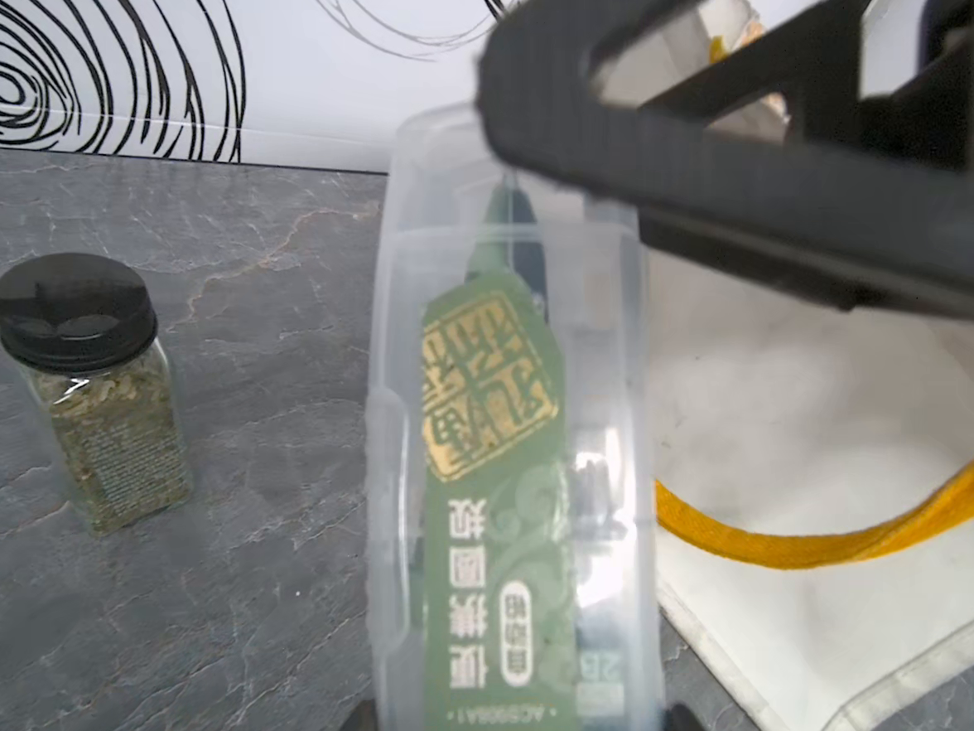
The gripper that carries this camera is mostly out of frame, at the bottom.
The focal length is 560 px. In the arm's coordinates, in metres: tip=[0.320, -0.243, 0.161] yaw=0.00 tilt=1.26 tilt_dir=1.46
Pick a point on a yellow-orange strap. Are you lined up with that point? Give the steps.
Yellow-orange strap: pixel (938, 529)
Spot straight below the gripper: (525, 721)
Gap right in the picture ≈ 0.154 m
Gap up in the picture ≈ 0.074 m
Picture right, in the arm's axes = (cos(yaw), sin(yaw)) = (cos(0.00), sin(0.00)) = (1.000, 0.000)
Picture up, in the arm's axes = (-sin(yaw), cos(yaw)) = (0.000, 1.000)
Move = gap right × picture right + gap up × picture up = 0.154 × (1.000, 0.000) + 0.074 × (0.000, 1.000) = (0.154, 0.074) m
Goal = tip + move = (0.320, -0.243) + (0.154, 0.074) = (0.474, -0.169) m
Length of the move = √(0.154² + 0.074²) = 0.171 m
Lined up (within 0.02 m)? 0.171 ≥ 0.02, so no
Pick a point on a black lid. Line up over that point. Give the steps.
Black lid: pixel (77, 311)
Spot straight below the gripper: (525, 721)
Gap right in the picture ≈ -0.135 m
Gap up in the picture ≈ 0.115 m
Picture right, in the arm's axes = (cos(yaw), sin(yaw)) = (cos(0.00), sin(0.00)) = (1.000, 0.000)
Picture up, in the arm's axes = (-sin(yaw), cos(yaw)) = (0.000, 1.000)
Move = gap right × picture right + gap up × picture up = -0.135 × (1.000, 0.000) + 0.115 × (0.000, 1.000) = (-0.135, 0.115) m
Goal = tip + move = (0.320, -0.243) + (-0.135, 0.115) = (0.185, -0.128) m
Length of the move = √((-0.135)² + 0.115²) = 0.177 m
Lined up before moving (within 0.02 m)? 0.177 ≥ 0.02, so no
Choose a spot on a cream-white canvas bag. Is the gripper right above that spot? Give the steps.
Cream-white canvas bag: pixel (810, 438)
Spot straight below the gripper: (525, 721)
Gap right in the picture ≈ 0.166 m
Gap up in the picture ≈ 0.150 m
Picture right, in the arm's axes = (cos(yaw), sin(yaw)) = (cos(0.00), sin(0.00)) = (1.000, 0.000)
Picture up, in the arm's axes = (-sin(yaw), cos(yaw)) = (0.000, 1.000)
Move = gap right × picture right + gap up × picture up = 0.166 × (1.000, 0.000) + 0.150 × (0.000, 1.000) = (0.166, 0.150) m
Goal = tip + move = (0.320, -0.243) + (0.166, 0.150) = (0.486, -0.093) m
Length of the move = √(0.166² + 0.150²) = 0.224 m
Lined up (within 0.02 m)? 0.224 ≥ 0.02, so no
